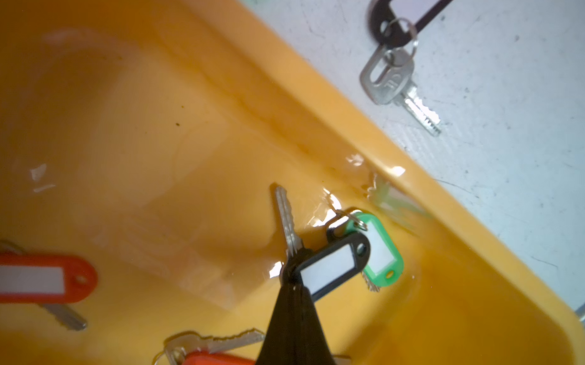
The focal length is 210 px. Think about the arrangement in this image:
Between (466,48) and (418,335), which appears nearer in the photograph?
(466,48)

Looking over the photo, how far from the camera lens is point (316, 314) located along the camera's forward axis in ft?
0.25

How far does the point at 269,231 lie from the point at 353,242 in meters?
0.04

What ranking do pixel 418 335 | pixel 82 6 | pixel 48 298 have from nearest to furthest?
pixel 82 6, pixel 48 298, pixel 418 335

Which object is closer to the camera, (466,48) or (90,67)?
(90,67)

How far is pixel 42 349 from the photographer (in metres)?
0.10

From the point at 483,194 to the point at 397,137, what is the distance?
0.07m

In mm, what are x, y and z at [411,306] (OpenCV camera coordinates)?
(74, 73, 134)

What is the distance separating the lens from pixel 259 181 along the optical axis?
102 millimetres

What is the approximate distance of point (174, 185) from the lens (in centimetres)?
9.6

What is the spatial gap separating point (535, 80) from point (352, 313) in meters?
0.16

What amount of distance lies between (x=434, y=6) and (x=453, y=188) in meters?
0.09

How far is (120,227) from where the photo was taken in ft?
0.32

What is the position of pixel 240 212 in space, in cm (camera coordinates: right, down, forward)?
(-2.5, 1.4, 10.4)

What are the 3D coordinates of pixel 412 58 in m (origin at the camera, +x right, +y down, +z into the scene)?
(0.057, -0.055, 0.100)

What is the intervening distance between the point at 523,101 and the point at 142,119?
0.632 feet

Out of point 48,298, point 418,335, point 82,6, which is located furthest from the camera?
point 418,335

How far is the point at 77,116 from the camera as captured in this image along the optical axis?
0.274 ft

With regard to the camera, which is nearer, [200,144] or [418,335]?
[200,144]

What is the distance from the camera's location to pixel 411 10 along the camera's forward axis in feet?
0.31

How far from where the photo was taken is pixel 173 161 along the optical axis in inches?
3.68

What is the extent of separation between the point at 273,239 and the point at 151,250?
58mm

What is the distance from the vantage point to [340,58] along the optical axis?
0.10 metres
